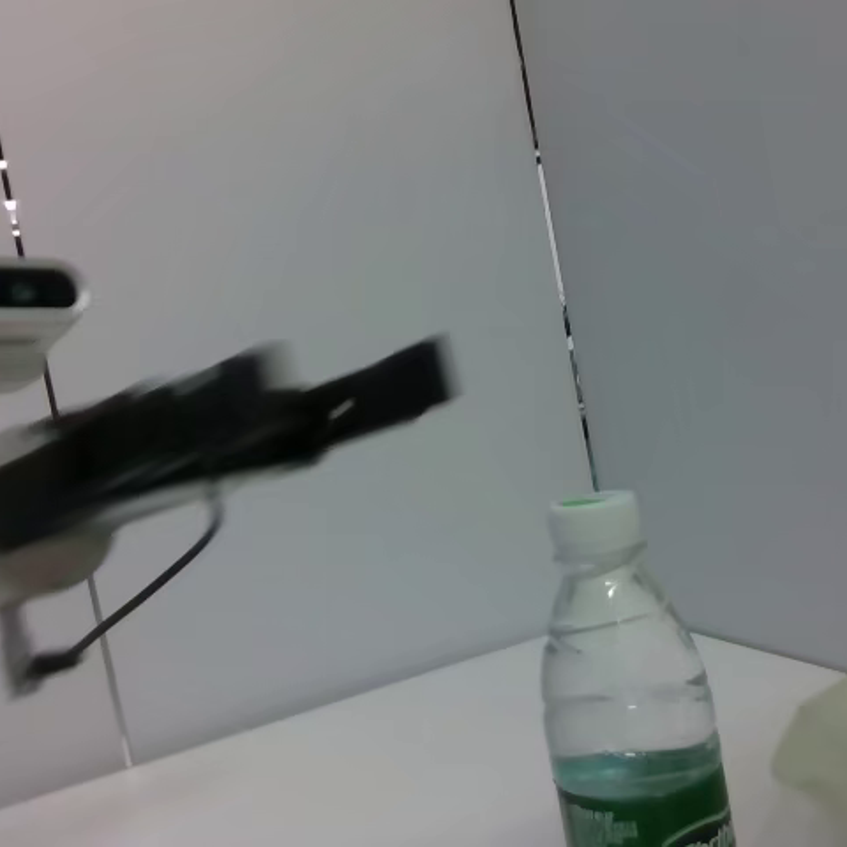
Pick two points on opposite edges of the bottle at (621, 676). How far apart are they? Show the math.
Real size: about 5.5 cm
Opposite edges: (543, 689), (701, 663)
Size in pixels = sqrt((701 - 543)^2 + (689 - 663)^2) = 160 px
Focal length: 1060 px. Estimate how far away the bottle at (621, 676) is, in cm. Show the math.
Depth = focal length * real size / size in pixels = 1060 * 5.5 / 160 = 36.4 cm
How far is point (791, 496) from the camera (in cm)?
69.1
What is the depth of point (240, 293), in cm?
79.0
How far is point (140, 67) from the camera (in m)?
0.760
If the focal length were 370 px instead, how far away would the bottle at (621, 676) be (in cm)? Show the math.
Depth = focal length * real size / size in pixels = 370 * 5.5 / 160 = 12.7 cm
